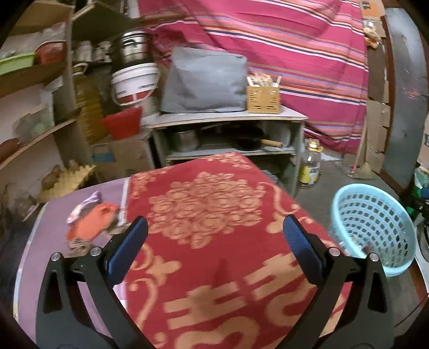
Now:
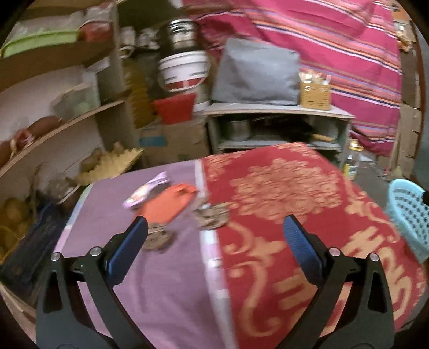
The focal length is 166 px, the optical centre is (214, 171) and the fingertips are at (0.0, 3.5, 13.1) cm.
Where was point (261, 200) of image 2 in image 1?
[172, 218]
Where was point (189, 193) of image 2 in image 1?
[112, 211]
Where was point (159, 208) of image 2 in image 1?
[88, 225]
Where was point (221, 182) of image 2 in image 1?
[141, 200]
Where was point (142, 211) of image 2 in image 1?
[75, 228]
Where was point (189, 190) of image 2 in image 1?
[112, 208]
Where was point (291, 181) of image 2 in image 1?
[208, 197]
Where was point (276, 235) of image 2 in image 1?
[175, 255]
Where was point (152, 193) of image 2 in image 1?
[85, 211]
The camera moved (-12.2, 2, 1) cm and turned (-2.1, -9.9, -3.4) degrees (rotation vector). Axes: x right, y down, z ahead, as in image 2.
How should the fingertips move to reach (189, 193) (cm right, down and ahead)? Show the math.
Same point in image 1: (112, 211)
Lens distortion: too large to triangulate
Depth by eye ~ 32.6 cm
Right of the camera ~ -4.9 cm
Down from the camera ~ 4.5 cm
From the fingertips = (right, down, depth) - fingertips = (-4.9, 4.5, 32.6) - (0.0, 3.5, 13.1) = (-4.9, 1.0, 19.5) cm
Is that point where the fingertips would close? no
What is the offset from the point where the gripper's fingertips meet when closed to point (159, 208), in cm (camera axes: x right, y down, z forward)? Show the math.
Same point in image 1: (88, 225)
Lens distortion: too large to triangulate
Depth by eye ~ 29.7 cm
Right of the camera ~ -10.3 cm
Down from the camera ~ 7.0 cm
From the fingertips = (right, down, depth) - fingertips = (-10.3, 7.0, 29.7) - (0.0, 3.5, 13.1) = (-10.3, 3.5, 16.6) cm
Is that point where the fingertips would close? no
